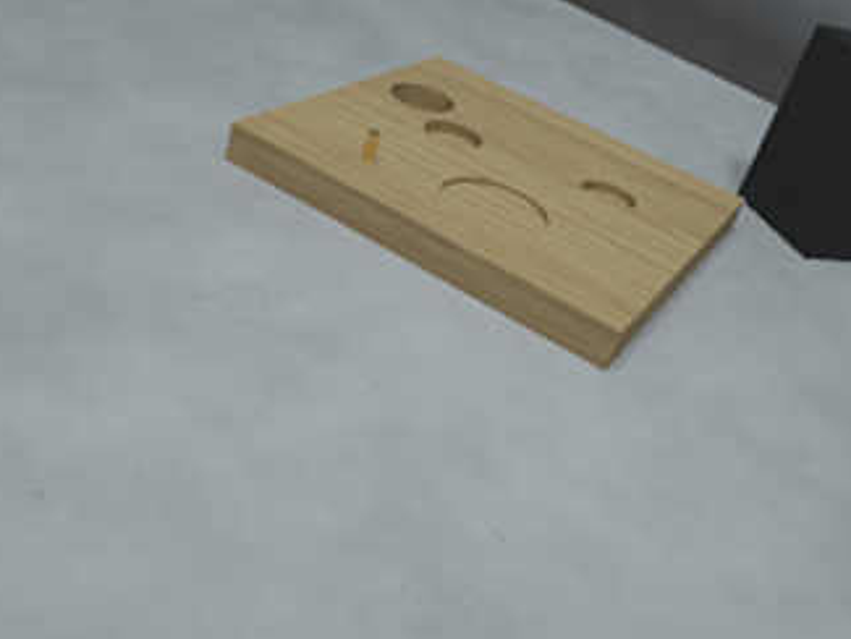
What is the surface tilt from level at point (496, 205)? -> 0 deg
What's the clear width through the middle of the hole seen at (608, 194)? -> 3 cm
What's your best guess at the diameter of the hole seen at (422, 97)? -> 3 cm
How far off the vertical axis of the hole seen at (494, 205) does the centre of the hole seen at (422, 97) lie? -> 11 cm
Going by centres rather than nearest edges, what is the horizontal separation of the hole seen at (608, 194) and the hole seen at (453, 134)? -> 8 cm
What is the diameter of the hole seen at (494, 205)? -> 5 cm
